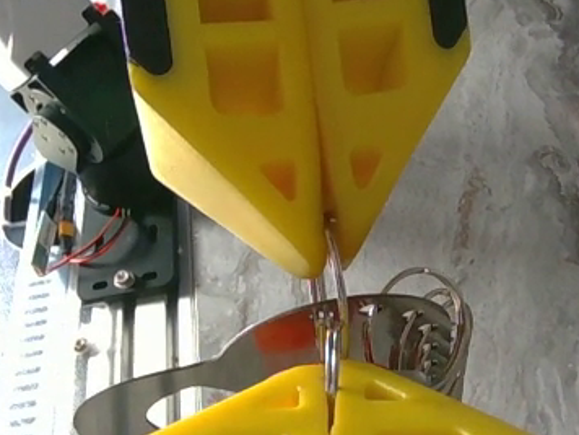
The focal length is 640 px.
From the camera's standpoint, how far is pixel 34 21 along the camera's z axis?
37.0 cm

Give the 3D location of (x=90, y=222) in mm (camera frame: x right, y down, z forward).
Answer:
(-148, 3, 484)

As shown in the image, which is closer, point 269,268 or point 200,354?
point 200,354

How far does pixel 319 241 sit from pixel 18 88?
354mm

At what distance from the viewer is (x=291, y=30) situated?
88 mm

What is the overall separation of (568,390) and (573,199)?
0.14m

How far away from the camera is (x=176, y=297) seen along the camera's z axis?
450mm

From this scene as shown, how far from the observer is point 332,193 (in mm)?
90

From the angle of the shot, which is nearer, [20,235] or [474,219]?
[474,219]

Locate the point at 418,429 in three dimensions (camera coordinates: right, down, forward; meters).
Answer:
(0.015, 0.024, 0.074)

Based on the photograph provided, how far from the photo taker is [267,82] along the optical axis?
0.09m

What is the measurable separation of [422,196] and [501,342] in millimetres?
121

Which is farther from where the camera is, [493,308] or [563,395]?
[493,308]

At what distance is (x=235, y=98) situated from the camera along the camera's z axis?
0.09 metres

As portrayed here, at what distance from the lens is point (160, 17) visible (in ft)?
0.28

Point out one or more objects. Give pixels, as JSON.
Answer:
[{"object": "keyring", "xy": [334, 323]}]

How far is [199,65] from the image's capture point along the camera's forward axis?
85 millimetres

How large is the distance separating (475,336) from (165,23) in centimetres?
35.9
